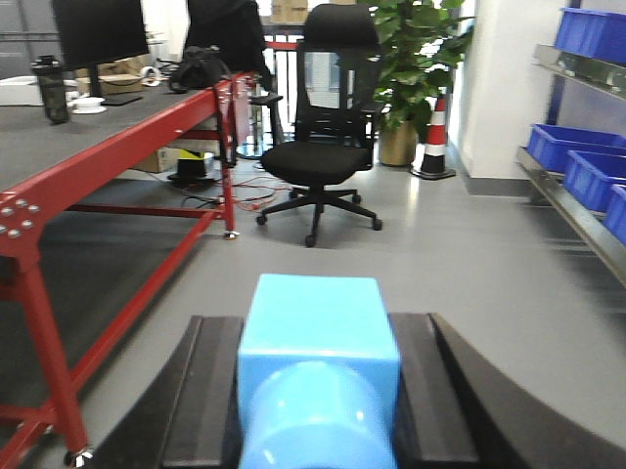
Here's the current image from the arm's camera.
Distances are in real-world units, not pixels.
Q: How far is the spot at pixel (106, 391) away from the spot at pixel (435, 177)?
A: That's roughly 2233 millimeters.
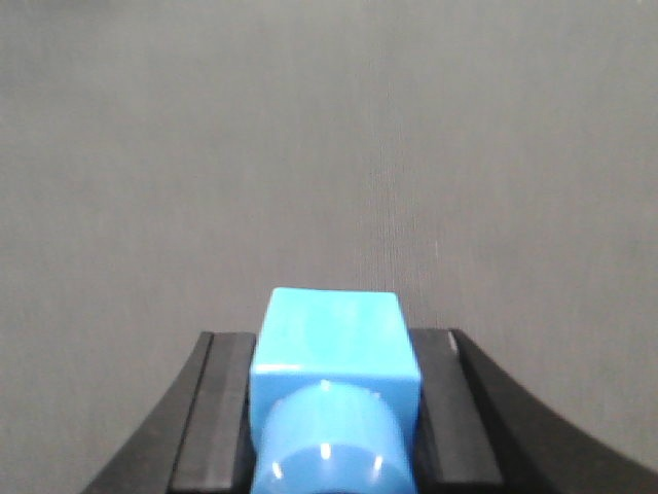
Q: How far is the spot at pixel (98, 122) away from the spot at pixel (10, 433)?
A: That's roughly 316 millimeters.
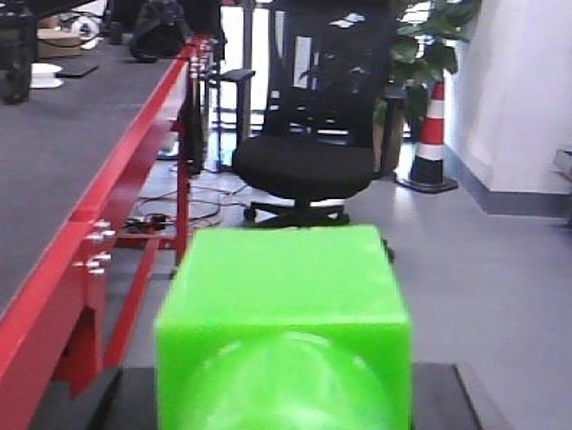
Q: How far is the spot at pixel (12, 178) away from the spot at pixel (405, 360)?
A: That's roughly 1058 millimeters.
